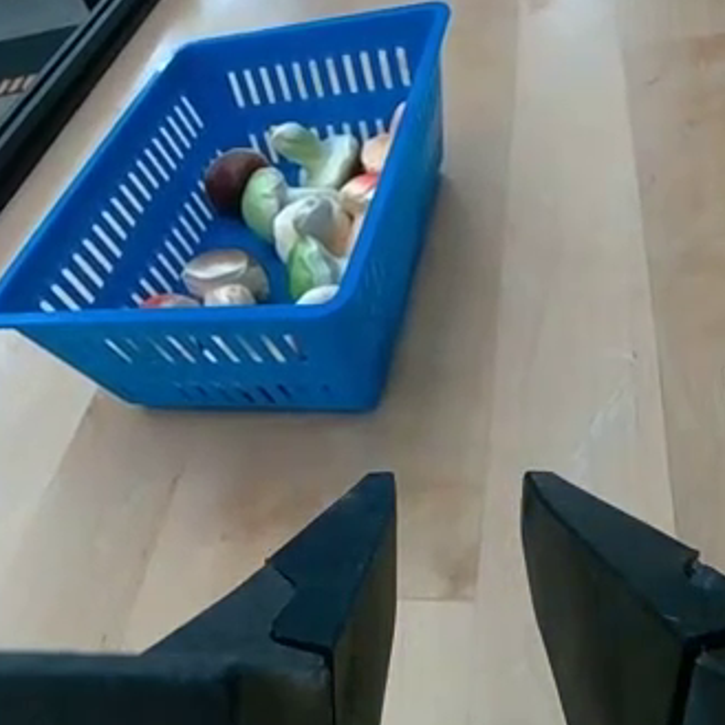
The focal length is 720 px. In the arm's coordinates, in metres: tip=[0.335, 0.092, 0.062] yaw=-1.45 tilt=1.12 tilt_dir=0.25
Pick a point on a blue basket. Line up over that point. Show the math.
Blue basket: at (278, 358)
Going straight down, the gripper lands at: (522, 679)
Offset right in the picture ≈ -0.051 m
Offset up in the picture ≈ 0.075 m
Picture right, in the arm's axes = (cos(yaw), sin(yaw)) = (cos(-1.45), sin(-1.45)) = (0.121, -0.993)
Picture up, in the arm's axes = (-sin(yaw), cos(yaw)) = (0.993, 0.121)
Move = offset right × picture right + offset up × picture up = -0.051 × (0.121, -0.993) + 0.075 × (0.993, 0.121) = (0.068, 0.060) m
New position = tip + move = (0.335, 0.092) + (0.068, 0.060) = (0.403, 0.152) m
Distance to move = √(0.068² + 0.060²) = 0.091 m
Lined up before moving (within 0.02 m)? 0.091 ≥ 0.02, so no
